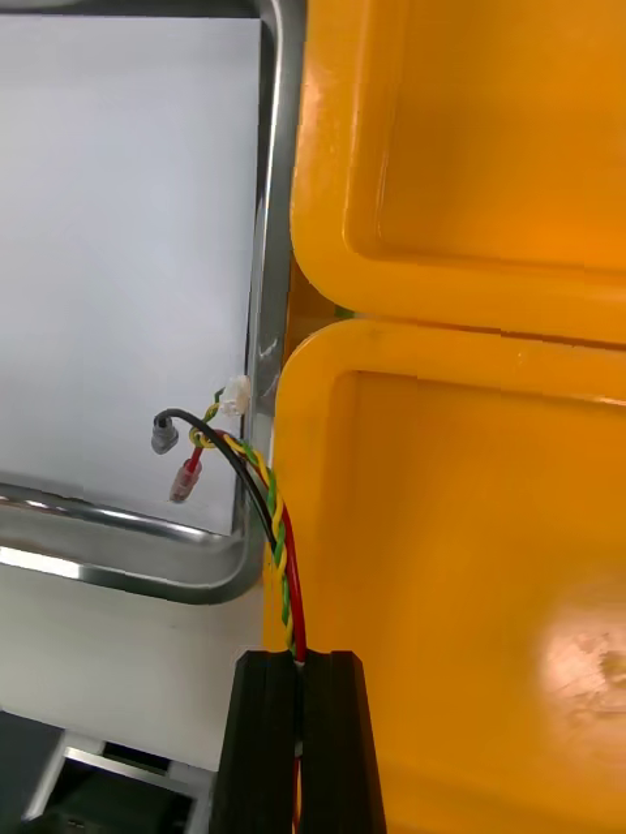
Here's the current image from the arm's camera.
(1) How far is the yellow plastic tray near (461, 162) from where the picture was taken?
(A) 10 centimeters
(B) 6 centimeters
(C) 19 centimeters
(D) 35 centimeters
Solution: C
